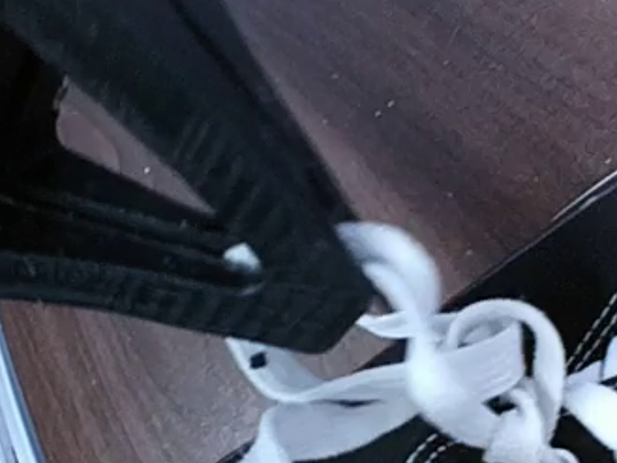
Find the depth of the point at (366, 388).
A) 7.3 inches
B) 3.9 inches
B) 3.9 inches
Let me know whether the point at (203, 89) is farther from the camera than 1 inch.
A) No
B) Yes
B) Yes
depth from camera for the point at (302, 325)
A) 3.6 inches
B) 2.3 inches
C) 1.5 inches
A) 3.6 inches
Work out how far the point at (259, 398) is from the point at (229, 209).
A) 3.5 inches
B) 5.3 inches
B) 5.3 inches
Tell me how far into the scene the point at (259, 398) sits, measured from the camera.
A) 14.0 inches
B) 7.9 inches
B) 7.9 inches
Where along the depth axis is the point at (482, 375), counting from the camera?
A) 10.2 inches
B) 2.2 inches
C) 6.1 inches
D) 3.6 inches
D) 3.6 inches
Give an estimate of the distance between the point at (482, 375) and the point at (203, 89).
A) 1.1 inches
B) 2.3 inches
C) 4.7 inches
B) 2.3 inches
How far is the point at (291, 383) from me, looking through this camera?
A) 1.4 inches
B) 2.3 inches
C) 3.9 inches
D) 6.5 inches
C) 3.9 inches
